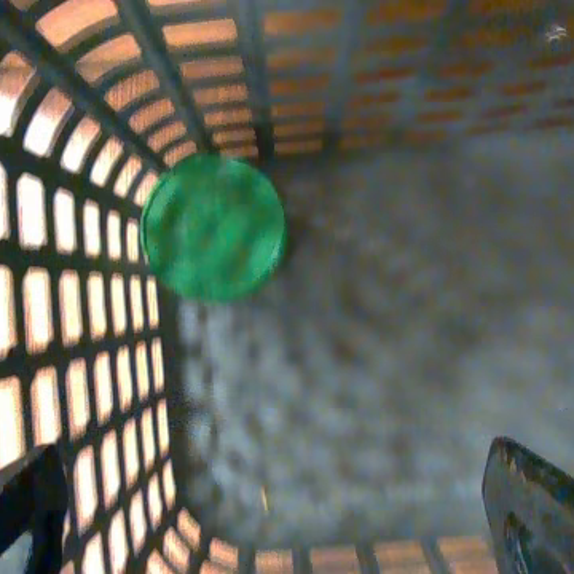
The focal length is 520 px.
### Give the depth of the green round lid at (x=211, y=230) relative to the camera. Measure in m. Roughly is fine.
Around 0.23 m.

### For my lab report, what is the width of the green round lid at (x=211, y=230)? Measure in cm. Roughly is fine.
Around 7 cm.

